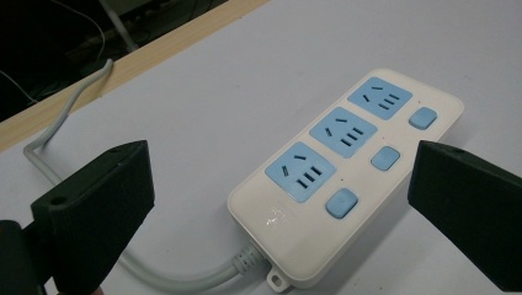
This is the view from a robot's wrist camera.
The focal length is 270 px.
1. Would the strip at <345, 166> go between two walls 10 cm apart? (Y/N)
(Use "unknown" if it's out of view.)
Y
